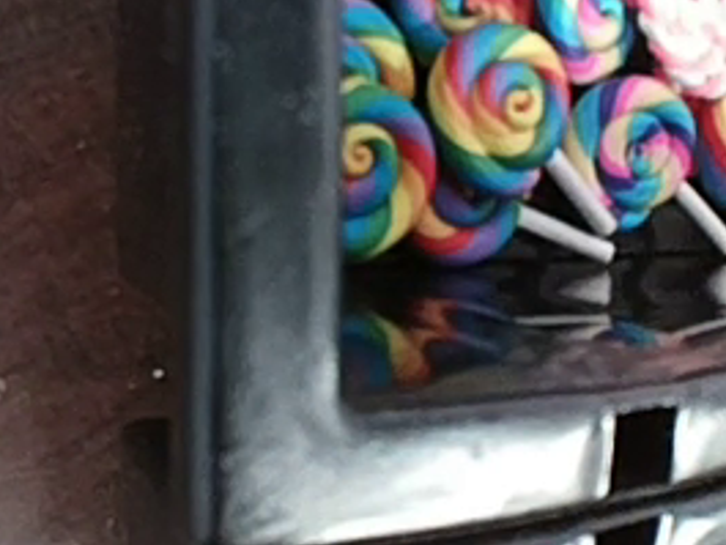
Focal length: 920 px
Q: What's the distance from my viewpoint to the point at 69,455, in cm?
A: 15.7 centimeters
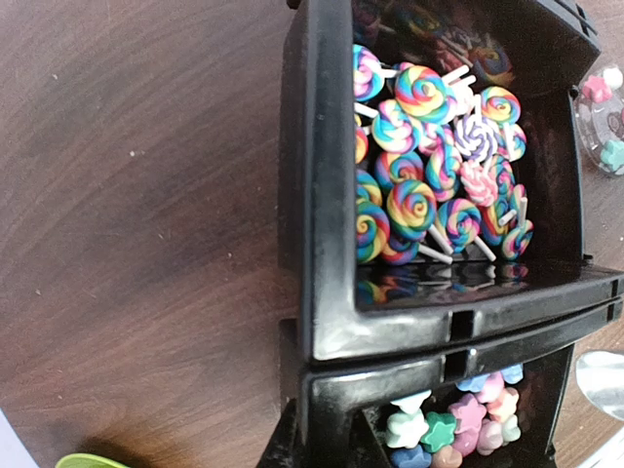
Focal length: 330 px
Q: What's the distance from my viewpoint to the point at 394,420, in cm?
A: 13.8 centimeters
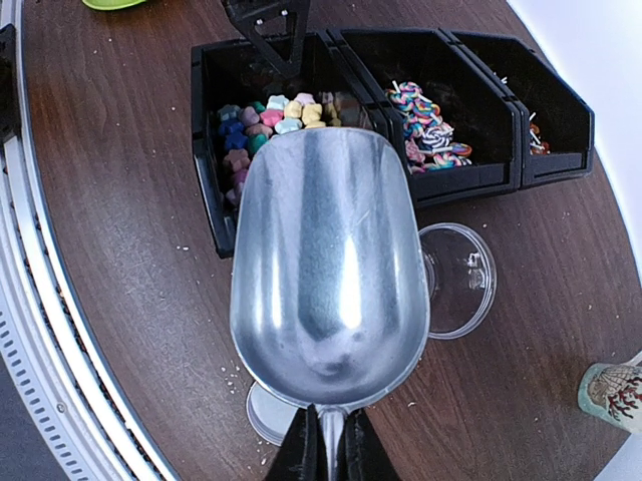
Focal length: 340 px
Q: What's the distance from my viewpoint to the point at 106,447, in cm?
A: 25.1 centimeters
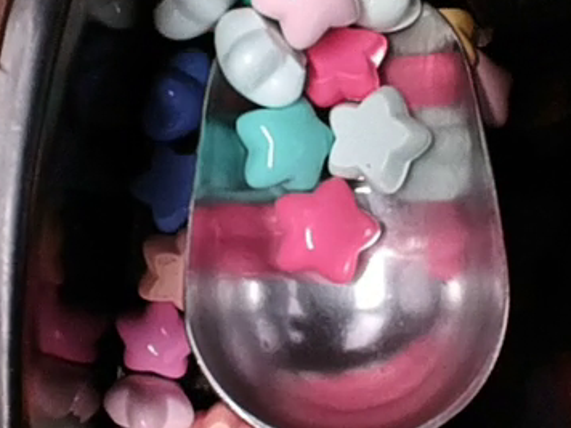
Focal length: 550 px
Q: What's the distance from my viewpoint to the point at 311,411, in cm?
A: 9.2 centimeters
